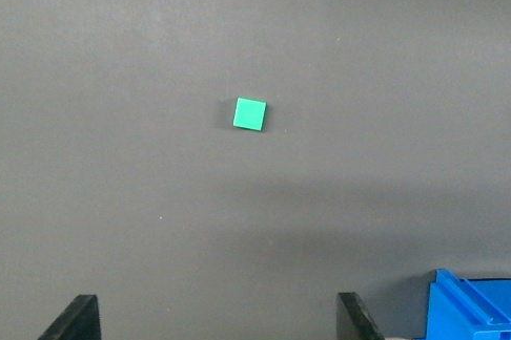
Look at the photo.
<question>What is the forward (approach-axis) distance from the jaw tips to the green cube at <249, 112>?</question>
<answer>362 millimetres</answer>
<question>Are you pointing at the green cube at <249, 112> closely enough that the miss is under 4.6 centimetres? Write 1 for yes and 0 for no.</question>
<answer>0</answer>
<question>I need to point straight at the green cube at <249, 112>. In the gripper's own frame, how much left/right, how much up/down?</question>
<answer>right: 15 millimetres; up: 100 millimetres</answer>
